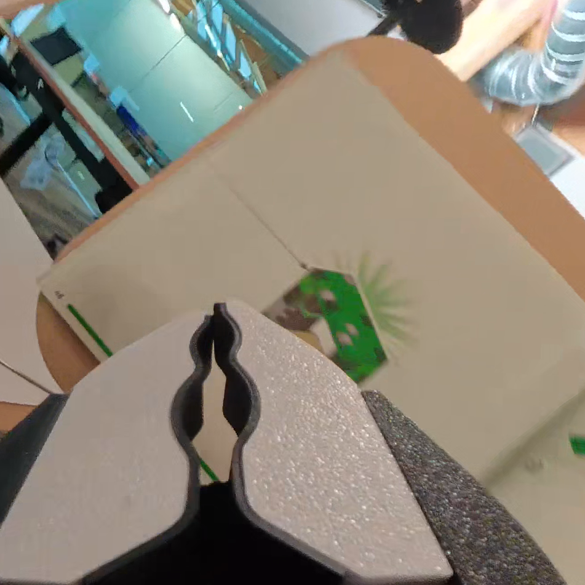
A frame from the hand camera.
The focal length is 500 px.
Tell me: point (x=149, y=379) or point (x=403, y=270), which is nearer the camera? Point (x=149, y=379), it seems.
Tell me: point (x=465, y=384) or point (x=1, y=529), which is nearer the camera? Point (x=1, y=529), it seems.
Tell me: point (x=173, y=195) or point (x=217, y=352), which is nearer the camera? Point (x=217, y=352), it seems.
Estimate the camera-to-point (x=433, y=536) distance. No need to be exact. I'd say 7 centimetres.
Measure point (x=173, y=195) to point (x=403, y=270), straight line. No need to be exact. I get 11 centimetres.
